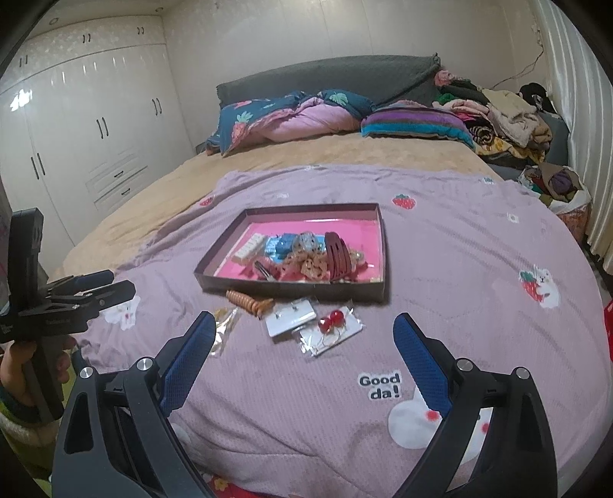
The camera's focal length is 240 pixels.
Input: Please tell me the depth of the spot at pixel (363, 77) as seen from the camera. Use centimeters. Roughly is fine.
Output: 158cm from the camera.
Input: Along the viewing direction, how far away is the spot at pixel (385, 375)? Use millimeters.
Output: The spot at pixel (385, 375) sits about 223mm away.
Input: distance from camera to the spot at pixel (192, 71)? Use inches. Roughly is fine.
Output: 77in, roughly.
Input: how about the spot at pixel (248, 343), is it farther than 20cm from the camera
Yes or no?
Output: Yes.
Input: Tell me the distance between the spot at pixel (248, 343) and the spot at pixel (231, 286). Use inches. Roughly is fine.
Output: They're about 4in apart.
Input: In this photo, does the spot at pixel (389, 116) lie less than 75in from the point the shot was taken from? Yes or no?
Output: Yes.
